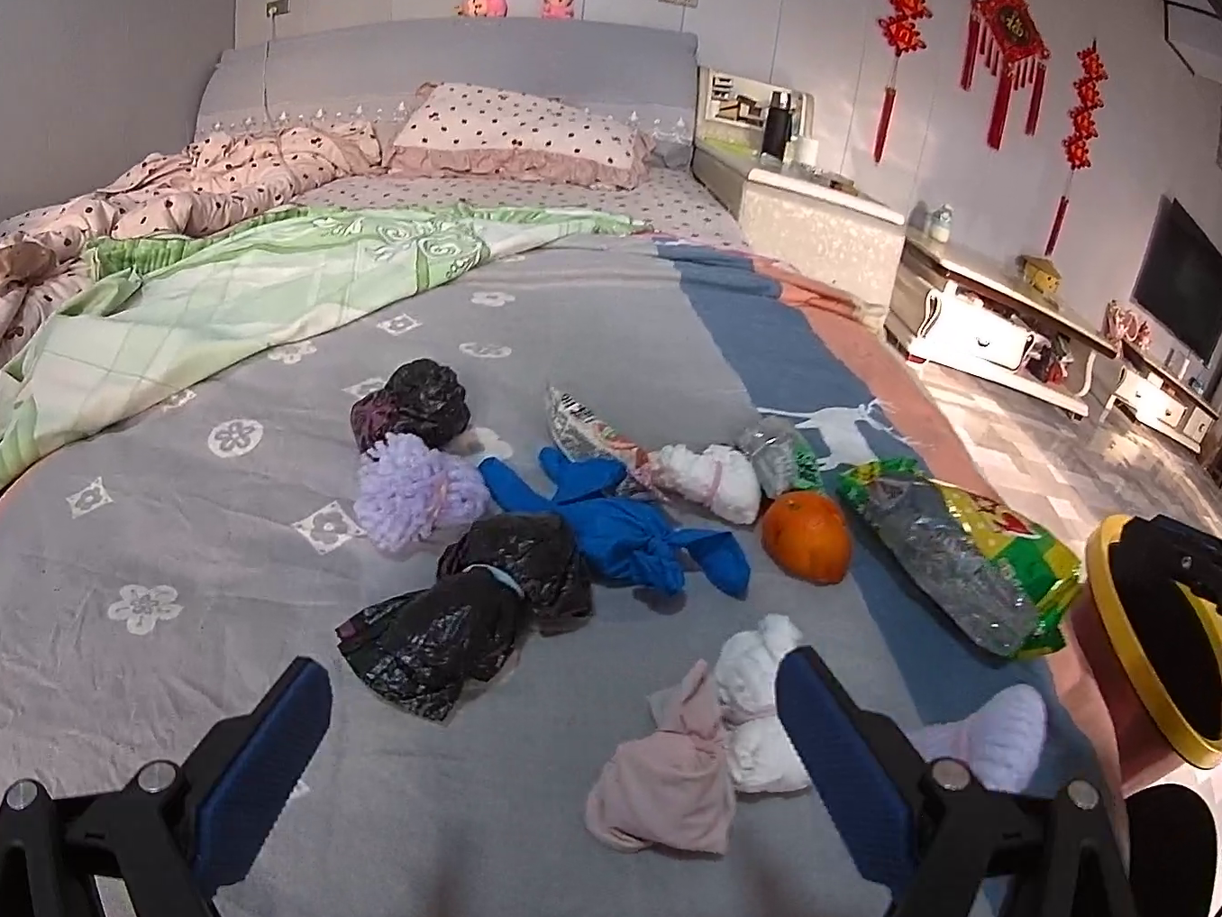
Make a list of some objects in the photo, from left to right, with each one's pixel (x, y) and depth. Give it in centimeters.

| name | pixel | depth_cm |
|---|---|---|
| purple yarn ball | [409, 490] | 28.2 |
| black plastic bag | [418, 651] | 22.0 |
| black plastic bag | [424, 398] | 33.2 |
| polka dot pillow | [458, 128] | 136.3 |
| pink cloth bundle | [671, 787] | 16.4 |
| white cloth bundle | [720, 479] | 33.0 |
| white cloth bundle | [762, 757] | 18.3 |
| black thermos bottle | [777, 130] | 149.6 |
| green snack bag | [1006, 581] | 21.6 |

